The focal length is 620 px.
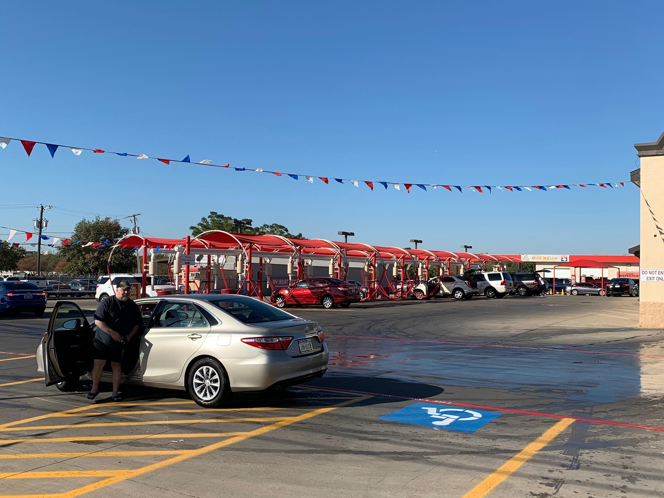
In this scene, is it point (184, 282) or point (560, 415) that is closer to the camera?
point (560, 415)

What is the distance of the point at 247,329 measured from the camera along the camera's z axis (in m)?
7.63

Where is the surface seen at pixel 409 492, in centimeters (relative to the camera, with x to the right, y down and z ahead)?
(60, 188, 479)

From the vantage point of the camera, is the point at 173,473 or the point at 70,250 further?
the point at 70,250

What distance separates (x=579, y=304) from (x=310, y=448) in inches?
1248

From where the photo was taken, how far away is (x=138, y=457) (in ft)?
18.7

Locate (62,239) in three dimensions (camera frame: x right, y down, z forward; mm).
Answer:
(-16514, -558, 37969)

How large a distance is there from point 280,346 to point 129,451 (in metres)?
2.23

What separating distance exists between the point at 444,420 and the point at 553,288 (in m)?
50.2

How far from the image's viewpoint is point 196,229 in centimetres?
6862

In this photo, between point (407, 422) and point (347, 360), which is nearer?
point (407, 422)

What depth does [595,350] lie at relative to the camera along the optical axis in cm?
1418

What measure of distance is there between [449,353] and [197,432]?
7.90 meters

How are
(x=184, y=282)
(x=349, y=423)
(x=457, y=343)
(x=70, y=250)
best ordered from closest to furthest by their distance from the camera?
(x=349, y=423) → (x=457, y=343) → (x=184, y=282) → (x=70, y=250)

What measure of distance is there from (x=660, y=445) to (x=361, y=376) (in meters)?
4.93

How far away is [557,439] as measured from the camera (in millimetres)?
6289

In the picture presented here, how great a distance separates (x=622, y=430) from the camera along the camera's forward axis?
6656mm

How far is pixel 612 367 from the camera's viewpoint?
37.5 ft

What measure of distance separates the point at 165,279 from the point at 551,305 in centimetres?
2979

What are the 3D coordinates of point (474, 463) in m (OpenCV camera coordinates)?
(1.26, 1.90, 5.49)

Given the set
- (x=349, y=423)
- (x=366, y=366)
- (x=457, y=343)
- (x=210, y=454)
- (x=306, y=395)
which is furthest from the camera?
(x=457, y=343)

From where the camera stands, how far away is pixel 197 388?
7789mm

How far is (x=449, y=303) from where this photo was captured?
112 feet
